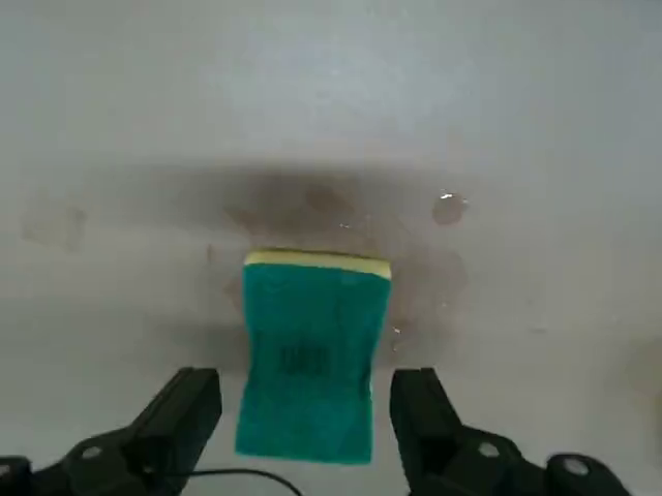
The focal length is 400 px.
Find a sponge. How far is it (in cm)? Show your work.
Position in the image: (316, 305)
Edge pixels: (302, 459), (319, 253)
Size in pixels = √((319 − 302)² + (459 − 253)²) = 207 px
Real size ≈ 10.1 cm
Distance from the camera = focal length × real size ÷ size in pixels = 400 × 10.1 ÷ 207 = 19.5 cm
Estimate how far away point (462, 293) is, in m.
0.212
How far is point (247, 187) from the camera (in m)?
0.195
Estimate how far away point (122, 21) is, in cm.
17.3
